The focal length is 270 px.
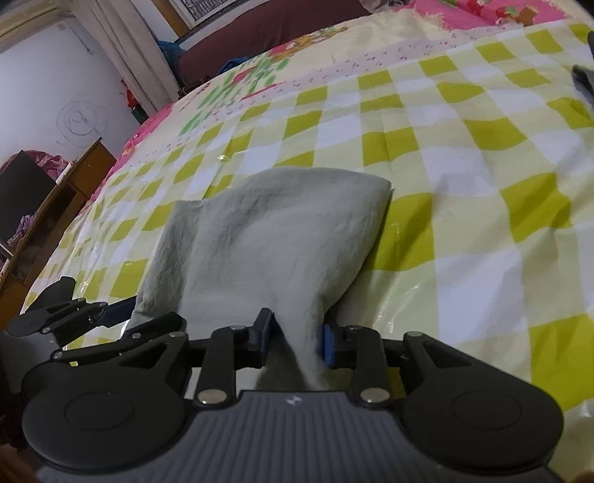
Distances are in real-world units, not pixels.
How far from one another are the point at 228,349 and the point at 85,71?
9.411 feet

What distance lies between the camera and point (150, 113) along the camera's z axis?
2.080 metres

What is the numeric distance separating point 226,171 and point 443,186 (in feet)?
0.914

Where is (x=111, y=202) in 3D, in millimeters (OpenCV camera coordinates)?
(-411, -104, 528)

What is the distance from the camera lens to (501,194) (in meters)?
0.151

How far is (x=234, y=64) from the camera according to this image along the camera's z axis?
1.524m

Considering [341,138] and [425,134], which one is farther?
[341,138]

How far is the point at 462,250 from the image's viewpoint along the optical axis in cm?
14.4

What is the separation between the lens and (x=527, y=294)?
109 mm

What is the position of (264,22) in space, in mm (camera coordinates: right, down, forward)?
(-201, -1652, 1517)

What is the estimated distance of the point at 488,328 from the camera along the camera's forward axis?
109 mm

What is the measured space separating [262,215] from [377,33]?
0.635 metres

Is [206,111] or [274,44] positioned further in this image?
[274,44]

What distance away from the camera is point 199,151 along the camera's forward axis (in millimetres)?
473

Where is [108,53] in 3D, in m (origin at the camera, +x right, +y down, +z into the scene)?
(-1.661, -1.763, 1.606)

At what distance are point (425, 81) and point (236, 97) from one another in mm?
457

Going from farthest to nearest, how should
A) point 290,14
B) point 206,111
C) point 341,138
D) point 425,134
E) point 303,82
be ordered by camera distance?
point 290,14
point 206,111
point 303,82
point 341,138
point 425,134

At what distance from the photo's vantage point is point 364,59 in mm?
430

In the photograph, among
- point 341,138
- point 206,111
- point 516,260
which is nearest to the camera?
point 516,260

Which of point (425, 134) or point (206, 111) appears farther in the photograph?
point (206, 111)

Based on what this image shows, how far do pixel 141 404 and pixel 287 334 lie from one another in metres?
0.085

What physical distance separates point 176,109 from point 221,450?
50.19 inches

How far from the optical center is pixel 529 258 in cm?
11.3
